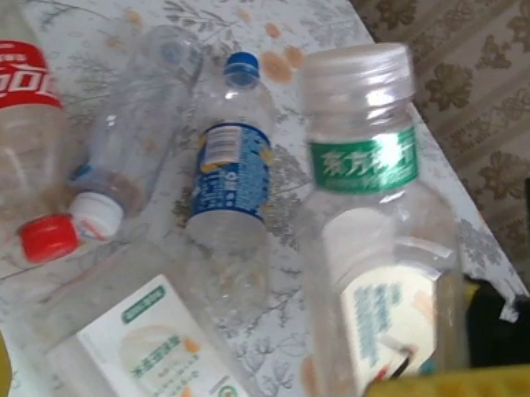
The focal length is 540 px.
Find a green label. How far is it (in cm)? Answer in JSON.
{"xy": [381, 164], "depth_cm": 18.3}
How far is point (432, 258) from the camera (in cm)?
18.2
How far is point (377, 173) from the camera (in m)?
0.183
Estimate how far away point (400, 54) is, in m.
0.183
